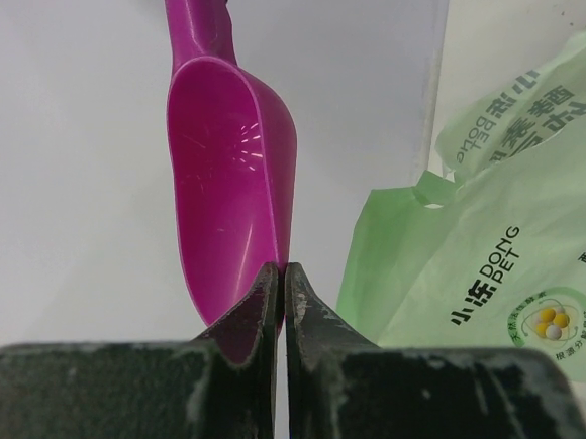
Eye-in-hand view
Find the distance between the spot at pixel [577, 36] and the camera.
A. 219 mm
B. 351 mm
A

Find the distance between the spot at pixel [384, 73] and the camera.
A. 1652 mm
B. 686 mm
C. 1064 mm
B

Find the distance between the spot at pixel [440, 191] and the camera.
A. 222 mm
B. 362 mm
A

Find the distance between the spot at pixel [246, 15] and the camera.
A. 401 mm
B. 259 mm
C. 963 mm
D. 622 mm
D

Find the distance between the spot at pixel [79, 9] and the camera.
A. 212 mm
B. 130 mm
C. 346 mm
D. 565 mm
D

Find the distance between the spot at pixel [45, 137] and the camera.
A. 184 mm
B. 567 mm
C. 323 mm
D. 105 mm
B

